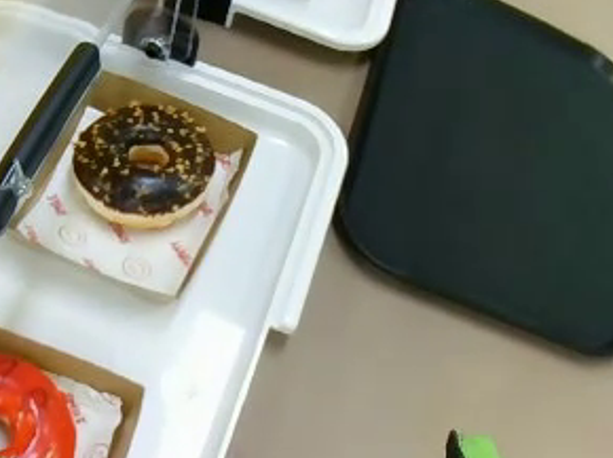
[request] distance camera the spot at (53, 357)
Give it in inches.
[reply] 15.6 in, roughly.
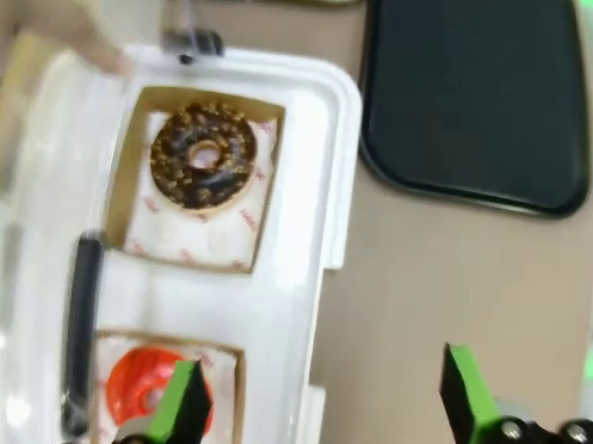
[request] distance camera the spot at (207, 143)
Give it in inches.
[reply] 13.6 in, roughly.
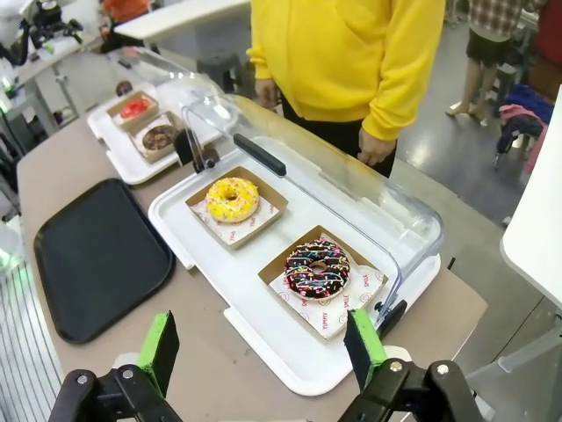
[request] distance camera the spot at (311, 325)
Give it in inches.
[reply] 16.3 in, roughly.
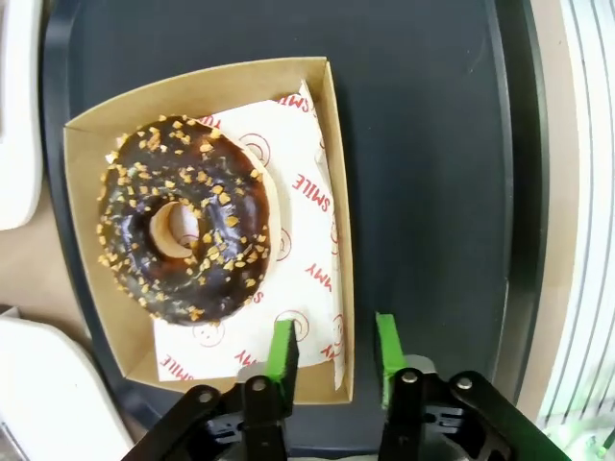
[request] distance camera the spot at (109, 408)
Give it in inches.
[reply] 7.9 in, roughly.
